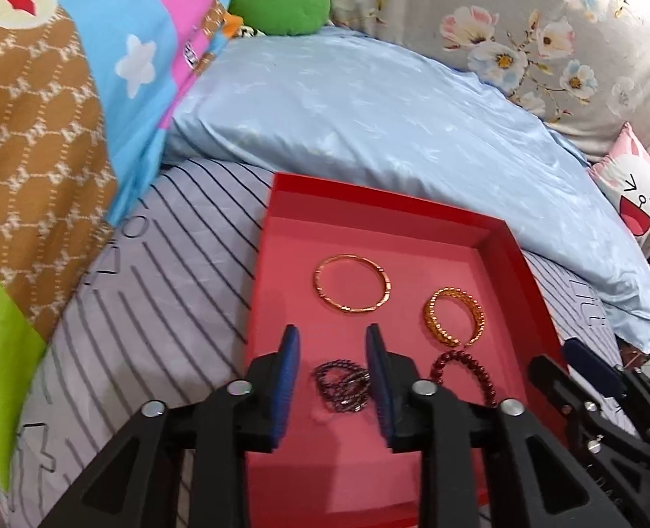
How far is the point at (x=359, y=332) from me, looking through this camera? Answer: ~209 millimetres
How far is the point at (x=494, y=413) from me, looking through this camera? Answer: ~66 millimetres
How far is the point at (x=124, y=240) from me, looking through this camera? Answer: ~205 millimetres
